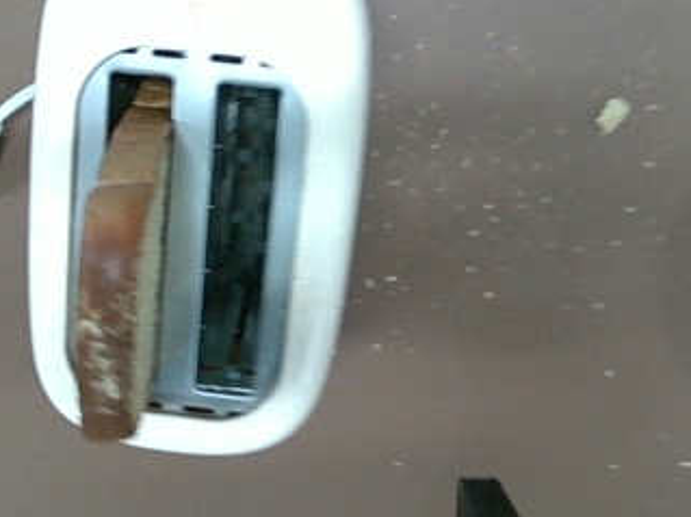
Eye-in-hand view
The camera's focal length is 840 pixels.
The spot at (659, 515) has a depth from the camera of 55.9 cm.
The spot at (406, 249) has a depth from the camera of 50.0 cm.
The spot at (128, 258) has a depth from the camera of 25.7 cm.
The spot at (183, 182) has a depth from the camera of 32.2 cm.
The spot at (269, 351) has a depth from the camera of 34.5 cm.
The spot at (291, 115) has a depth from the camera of 31.4 cm.
